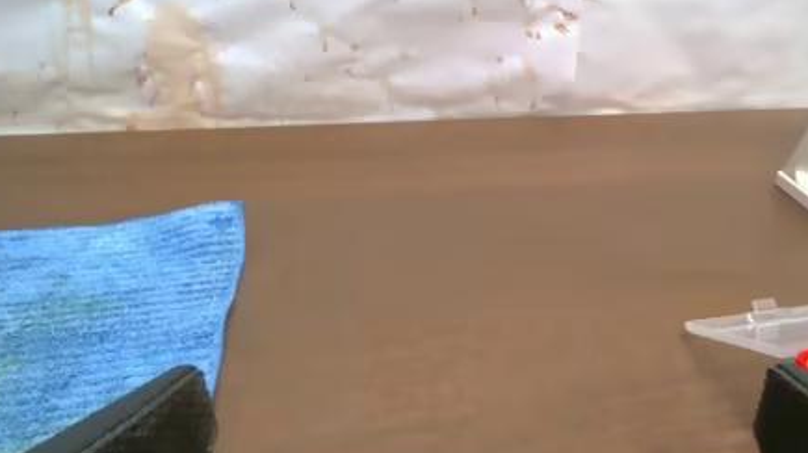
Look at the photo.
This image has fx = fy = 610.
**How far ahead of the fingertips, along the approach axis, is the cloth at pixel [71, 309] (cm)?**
Roughly 20.2 cm.

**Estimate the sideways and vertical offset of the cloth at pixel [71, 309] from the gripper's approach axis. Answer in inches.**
You'd move 10.0 in to the left and 6.2 in down.

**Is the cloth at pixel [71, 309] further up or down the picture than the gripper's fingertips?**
In the picture, the cloth at pixel [71, 309] appears further up.

